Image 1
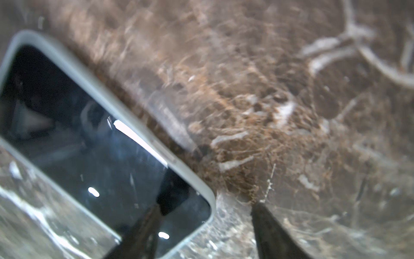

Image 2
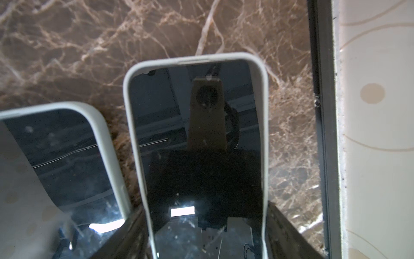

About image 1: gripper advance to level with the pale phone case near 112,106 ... 1.8 cm.
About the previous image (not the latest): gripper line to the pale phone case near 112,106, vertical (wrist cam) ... Up 6.1 cm.
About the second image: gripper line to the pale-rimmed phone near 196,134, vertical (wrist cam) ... Up 4.5 cm.
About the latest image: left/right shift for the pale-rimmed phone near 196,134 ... Left 0.5 cm.
